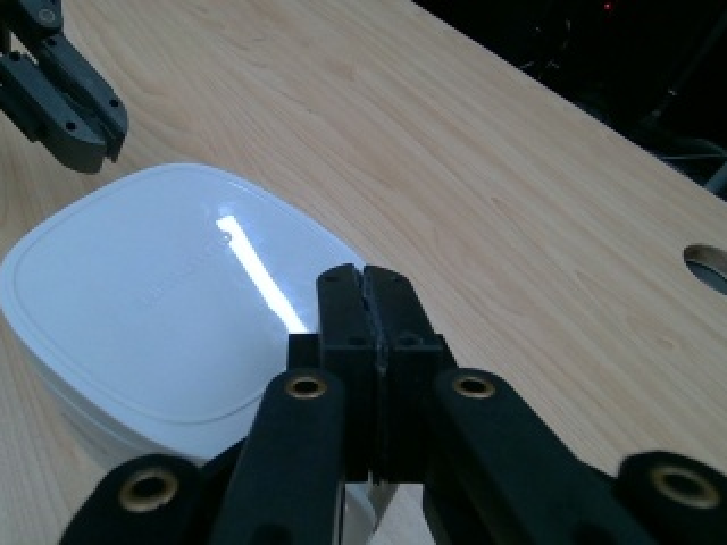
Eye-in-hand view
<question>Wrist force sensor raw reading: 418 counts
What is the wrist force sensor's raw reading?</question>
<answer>The wrist force sensor reads 418 counts.</answer>
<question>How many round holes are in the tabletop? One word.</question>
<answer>One</answer>
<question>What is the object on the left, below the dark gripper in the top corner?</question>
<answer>It is a white container with a smooth, rounded lid.</answer>
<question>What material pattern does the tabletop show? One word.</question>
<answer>Woodgrain</answer>
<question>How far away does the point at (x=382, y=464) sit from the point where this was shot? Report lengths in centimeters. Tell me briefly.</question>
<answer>About 7.9cm.</answer>
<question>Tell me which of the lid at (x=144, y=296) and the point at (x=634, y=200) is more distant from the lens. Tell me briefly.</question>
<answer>The point at (x=634, y=200), by depth.</answer>
